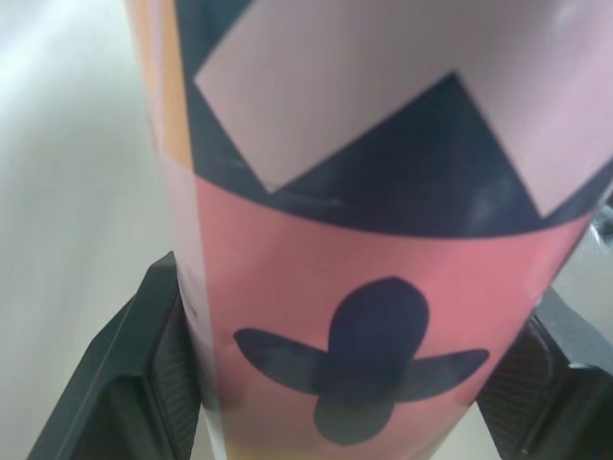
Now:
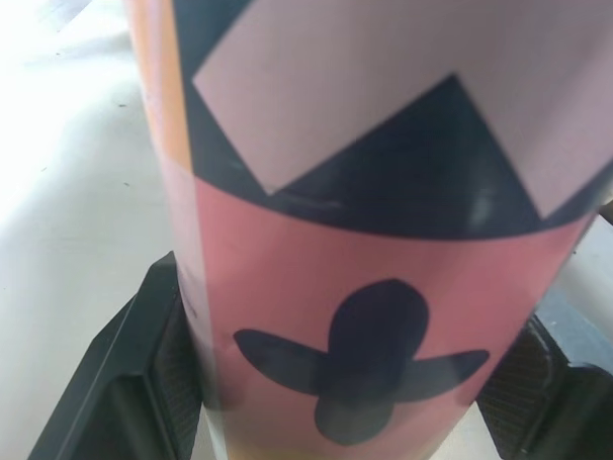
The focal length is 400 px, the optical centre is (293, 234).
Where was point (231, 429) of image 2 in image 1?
on the gripper
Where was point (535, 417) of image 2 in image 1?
on the gripper
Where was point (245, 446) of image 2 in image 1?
on the gripper
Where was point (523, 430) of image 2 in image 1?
on the gripper
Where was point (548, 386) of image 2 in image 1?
on the gripper
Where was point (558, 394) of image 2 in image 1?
on the gripper
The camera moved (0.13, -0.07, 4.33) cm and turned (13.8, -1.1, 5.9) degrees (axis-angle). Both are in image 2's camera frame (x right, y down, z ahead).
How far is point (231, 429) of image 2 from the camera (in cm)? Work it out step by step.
Match in image 1: it moves with the camera, so can't triangulate
Depth ≈ 6.7 cm
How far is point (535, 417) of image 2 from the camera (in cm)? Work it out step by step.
Match in image 1: it moves with the camera, so can't triangulate
Depth ≈ 6.1 cm
